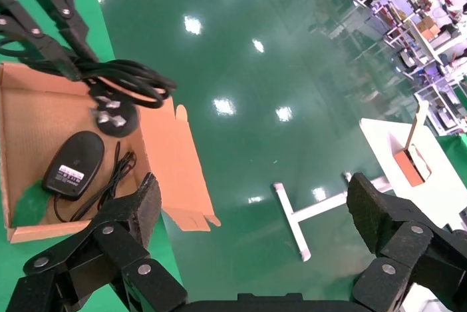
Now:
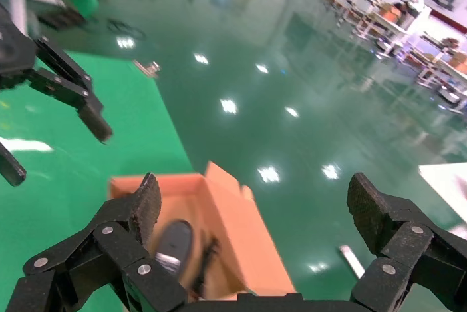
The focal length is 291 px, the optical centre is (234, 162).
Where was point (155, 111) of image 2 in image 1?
[89, 2]
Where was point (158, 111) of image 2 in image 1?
[92, 3]
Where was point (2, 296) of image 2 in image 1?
out of view
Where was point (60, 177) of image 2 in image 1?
out of view
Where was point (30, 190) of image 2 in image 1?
out of view
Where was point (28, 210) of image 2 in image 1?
out of view
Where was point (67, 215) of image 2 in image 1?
out of view
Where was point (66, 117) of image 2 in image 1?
out of view
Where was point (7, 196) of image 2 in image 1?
out of view
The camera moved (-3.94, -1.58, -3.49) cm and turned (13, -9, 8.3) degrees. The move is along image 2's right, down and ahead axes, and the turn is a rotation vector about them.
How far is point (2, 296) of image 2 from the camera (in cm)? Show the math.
In image 1: out of view, so can't triangulate
Estimated depth ≈ 37.2 cm
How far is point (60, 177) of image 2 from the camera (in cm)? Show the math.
In image 1: out of view, so can't triangulate
Estimated depth ≈ 52.2 cm
